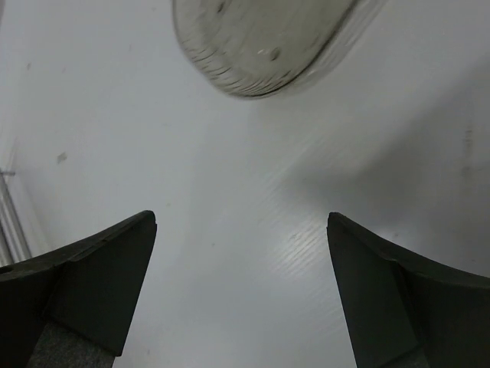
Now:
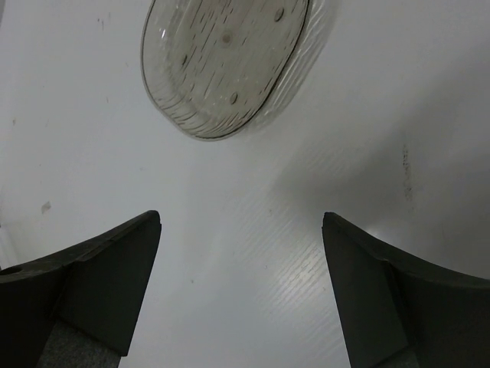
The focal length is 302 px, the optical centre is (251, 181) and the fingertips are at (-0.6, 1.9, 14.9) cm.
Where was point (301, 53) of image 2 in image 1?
[360, 5]
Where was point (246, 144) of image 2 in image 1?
[284, 106]
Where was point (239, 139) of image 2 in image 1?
[276, 99]
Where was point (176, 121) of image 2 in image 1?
[209, 75]
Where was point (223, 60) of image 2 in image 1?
[265, 10]
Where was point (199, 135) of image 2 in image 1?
[233, 92]
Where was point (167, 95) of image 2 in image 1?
[198, 46]
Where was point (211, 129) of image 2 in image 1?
[247, 87]
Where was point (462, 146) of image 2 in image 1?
out of view
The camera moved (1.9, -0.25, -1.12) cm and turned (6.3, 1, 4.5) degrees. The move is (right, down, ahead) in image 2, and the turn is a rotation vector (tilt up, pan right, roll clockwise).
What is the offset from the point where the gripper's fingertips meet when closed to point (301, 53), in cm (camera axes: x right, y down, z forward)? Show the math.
In image 1: (360, 5)
Lens distortion: small
Without the rotation = (360, 5) rotated by (-6.3, -1, -4.5) degrees = (336, 41)
Parallax in x = 336 - 301 = 35 px
Pixels from centre = 336 - 251 = 85 px
Depth = (focal length * move right - pixels from centre * move ahead) / parallax = (302 * 1.9 - 85 * (-1.12)) / 35 = (573.8 - (-95.2)) / 35 = 669 / 35 = 19.1 cm
Right of the camera = (x - centre x) * depth / focal length = (301 - 251) * 19.1 / 302 = 3.2 cm
Down from the camera = (y - centre y) * depth / focal length = (53 - 181) * 19.1 / 302 = -8.1 cm
Offset = (right, down, depth) - fingertips = (3.2, -8.1, 19.1) - (-0.6, 1.9, 14.9) = (3.8, -10.0, 4.2) cm
Between the fingers? no
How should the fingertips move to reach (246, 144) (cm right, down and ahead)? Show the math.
In image 1: (284, 106)
Lens distortion: small
Without the rotation = (284, 106) rotated by (-6.3, -1, -4.5) degrees = (273, 138)
Parallax in x = 273 - 246 = 27 px
Pixels from centre = 273 - 251 = 22 px
Depth = (focal length * move right - pixels from centre * move ahead) / parallax = (302 * 1.9 - 22 * (-1.12)) / 27 = (573.8 - (-24.64)) / 27 = 598.44 / 27 = 22.2 cm
Right of the camera = (x - centre x) * depth / focal length = (246 - 251) * 22.2 / 302 = -0.4 cm
Down from the camera = (y - centre y) * depth / focal length = (144 - 181) * 22.2 / 302 = -2.7 cm
Offset = (right, down, depth) - fingertips = (-0.4, -2.7, 22.2) - (-0.6, 1.9, 14.9) = (0.2, -4.6, 7.3) cm
Between the fingers? no
